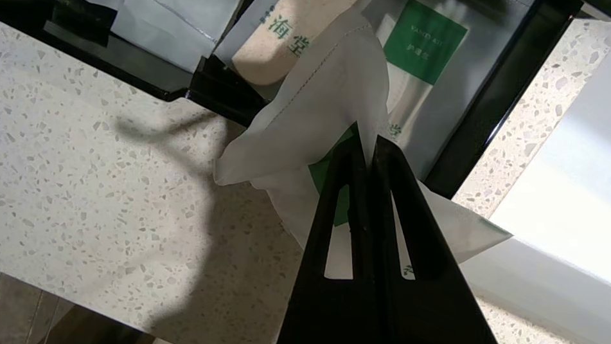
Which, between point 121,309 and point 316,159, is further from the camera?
point 121,309

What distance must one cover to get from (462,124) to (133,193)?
188 mm

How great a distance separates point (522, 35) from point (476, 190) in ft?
0.290

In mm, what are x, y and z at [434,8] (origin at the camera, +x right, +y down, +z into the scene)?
(56, -71, 180)

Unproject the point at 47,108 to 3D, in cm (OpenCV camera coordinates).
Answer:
(-14.1, -3.5, 23.8)

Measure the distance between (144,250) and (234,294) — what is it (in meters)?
0.062

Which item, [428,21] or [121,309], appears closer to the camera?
[428,21]

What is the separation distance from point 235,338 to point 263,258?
6.6cm

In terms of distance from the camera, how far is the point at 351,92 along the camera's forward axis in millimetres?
130

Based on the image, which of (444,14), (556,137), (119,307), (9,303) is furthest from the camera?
(9,303)

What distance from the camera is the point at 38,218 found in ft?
0.867

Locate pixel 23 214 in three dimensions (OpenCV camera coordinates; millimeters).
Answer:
(-171, 26, 264)

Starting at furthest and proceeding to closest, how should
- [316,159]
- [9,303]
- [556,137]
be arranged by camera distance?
[9,303], [556,137], [316,159]

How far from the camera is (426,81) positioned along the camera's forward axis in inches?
7.49

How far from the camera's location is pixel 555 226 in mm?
371

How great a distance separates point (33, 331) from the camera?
665mm

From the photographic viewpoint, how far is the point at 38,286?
0.929 ft

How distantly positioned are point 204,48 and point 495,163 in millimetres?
162

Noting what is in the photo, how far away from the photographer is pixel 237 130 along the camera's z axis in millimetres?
232

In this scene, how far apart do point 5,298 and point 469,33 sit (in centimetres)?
72.7

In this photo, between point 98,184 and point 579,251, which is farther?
point 579,251

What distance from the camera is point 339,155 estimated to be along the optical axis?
12.4 centimetres

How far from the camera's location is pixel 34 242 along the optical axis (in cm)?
27.1
